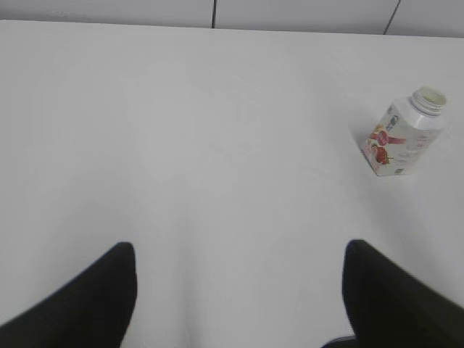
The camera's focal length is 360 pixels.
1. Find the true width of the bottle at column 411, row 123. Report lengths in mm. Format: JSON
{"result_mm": 65}
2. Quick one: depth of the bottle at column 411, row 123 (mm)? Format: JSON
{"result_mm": 434}
